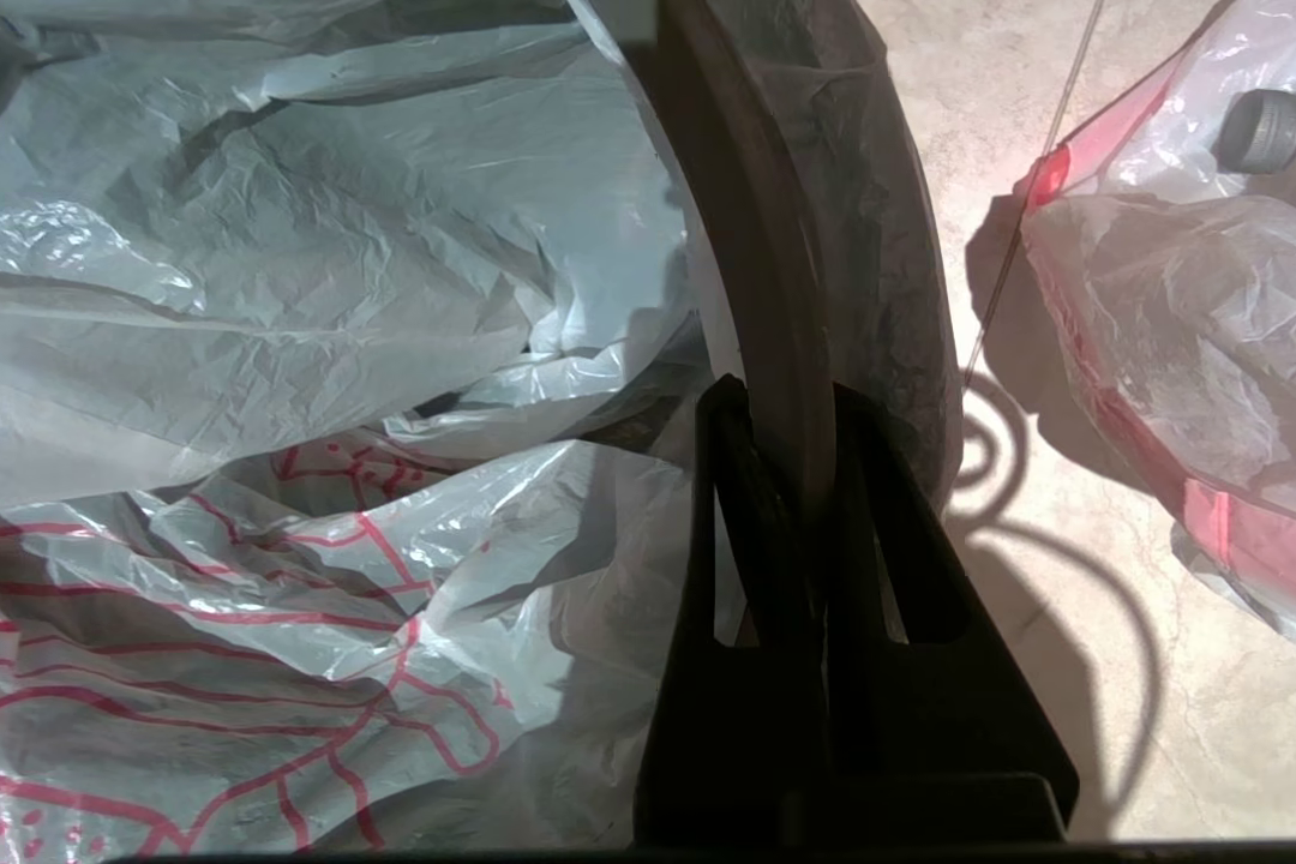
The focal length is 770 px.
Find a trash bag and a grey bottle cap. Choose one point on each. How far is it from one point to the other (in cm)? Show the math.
Trash bag: at (1281, 325), depth ≈ 15.1 cm
Grey bottle cap: at (1265, 127), depth ≈ 27.1 cm
Offset across the image ≈ 11.9 cm
Depth offset = 27.1 - 15.1 = 12.0 cm
Total distance = √(offset across the image² + depth offset²) = √(11.9² + 12.0²) = 16.9 cm
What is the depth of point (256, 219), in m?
0.231
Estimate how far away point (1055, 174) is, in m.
0.306
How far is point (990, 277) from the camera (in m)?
0.343
